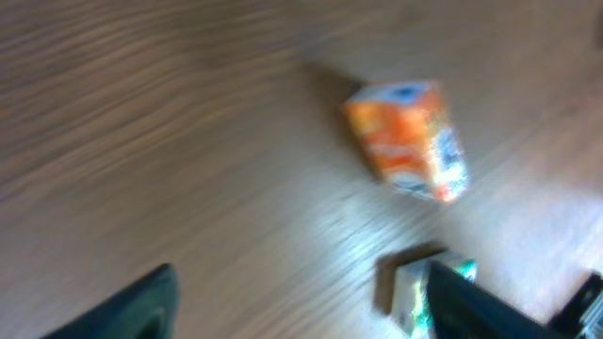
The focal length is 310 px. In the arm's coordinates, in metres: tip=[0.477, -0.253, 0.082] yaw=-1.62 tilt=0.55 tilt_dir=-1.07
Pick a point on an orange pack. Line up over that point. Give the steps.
Orange pack: pixel (394, 111)
Going straight down, the gripper lands at: (227, 204)
Offset right in the image ≈ 0.083 m
Offset up in the image ≈ 0.052 m
Image right, in the arm's axes = (cos(yaw), sin(yaw)) = (cos(-1.62), sin(-1.62)) = (-0.049, -0.999)
Image up, in the arm's axes = (-sin(yaw), cos(yaw)) = (0.999, -0.049)
Move = offset right × image right + offset up × image up = 0.083 × (-0.049, -0.999) + 0.052 × (0.999, -0.049) = (0.048, -0.085) m
New position = tip + move = (0.477, -0.253) + (0.048, -0.085) = (0.525, -0.338) m
Length of the move = √(0.048² + (-0.085)²) = 0.098 m
Lined up before moving (within 0.02 m)? 0.098 ≥ 0.02, so no
